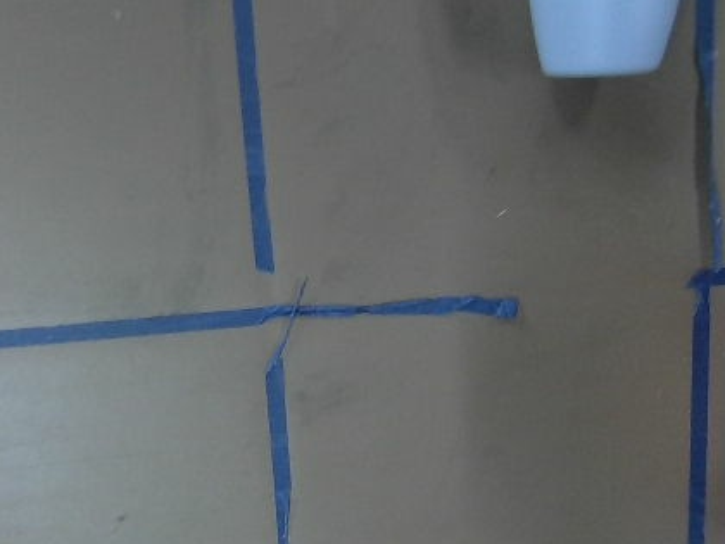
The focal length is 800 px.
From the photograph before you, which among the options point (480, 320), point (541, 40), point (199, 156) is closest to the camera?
point (541, 40)

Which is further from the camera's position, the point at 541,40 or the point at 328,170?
the point at 328,170

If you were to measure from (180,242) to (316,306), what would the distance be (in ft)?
0.265

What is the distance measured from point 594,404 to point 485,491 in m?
0.078

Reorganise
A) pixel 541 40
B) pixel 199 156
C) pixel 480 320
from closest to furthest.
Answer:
pixel 541 40 → pixel 199 156 → pixel 480 320

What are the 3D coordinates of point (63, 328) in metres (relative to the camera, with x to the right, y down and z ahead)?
(-0.162, 0.031, 0.420)

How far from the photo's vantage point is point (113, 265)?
1.374 feet

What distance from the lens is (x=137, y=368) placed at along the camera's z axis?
428 millimetres

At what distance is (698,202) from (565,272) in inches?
3.13

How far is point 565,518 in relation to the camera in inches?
18.43

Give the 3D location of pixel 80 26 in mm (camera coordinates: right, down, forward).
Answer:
(-143, -124, 400)

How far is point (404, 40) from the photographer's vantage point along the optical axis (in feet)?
1.379

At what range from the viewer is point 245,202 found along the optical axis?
422 millimetres

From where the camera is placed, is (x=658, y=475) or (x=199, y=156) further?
(x=658, y=475)

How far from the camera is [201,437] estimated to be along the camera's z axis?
43.7 cm

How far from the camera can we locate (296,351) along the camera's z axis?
43.7 centimetres

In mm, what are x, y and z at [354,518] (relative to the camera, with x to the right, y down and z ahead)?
(-4, 141, 454)

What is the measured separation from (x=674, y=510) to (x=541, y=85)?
0.254 meters

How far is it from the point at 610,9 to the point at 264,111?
0.556 feet

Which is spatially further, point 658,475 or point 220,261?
point 658,475

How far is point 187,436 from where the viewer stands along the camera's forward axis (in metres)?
0.436

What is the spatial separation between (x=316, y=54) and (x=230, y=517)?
25.8 centimetres

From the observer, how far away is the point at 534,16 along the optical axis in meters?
0.394
